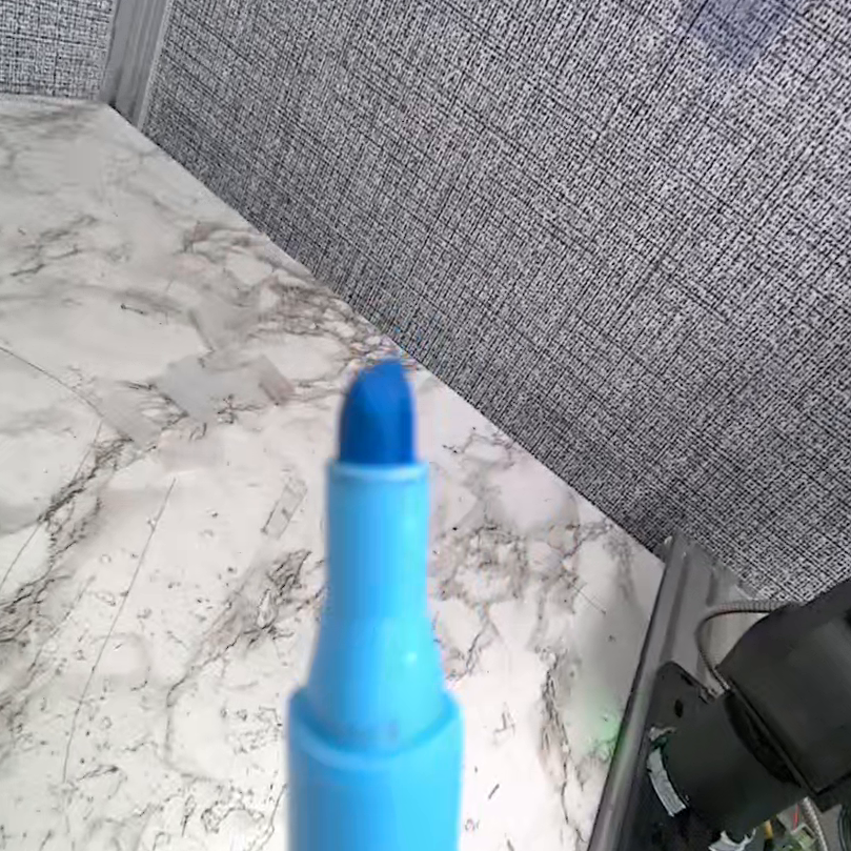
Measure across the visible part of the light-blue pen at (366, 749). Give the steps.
Physical size ≈ 1.4 cm
Edges: (288, 749), (462, 750)
Apparent size = √((462 - 288)² + (750 - 749)²) = 174 px
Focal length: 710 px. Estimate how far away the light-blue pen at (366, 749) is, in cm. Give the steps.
Depth = focal length · physical size / apparent size = 710 · 1.4 / 174 = 5.7 cm
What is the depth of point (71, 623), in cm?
31.3
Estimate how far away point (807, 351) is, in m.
0.576
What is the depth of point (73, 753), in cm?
27.5
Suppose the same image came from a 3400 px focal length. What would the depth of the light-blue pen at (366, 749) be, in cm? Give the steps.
Depth = focal length · physical size / apparent size = 3400 · 1.4 / 174 = 27.4 cm
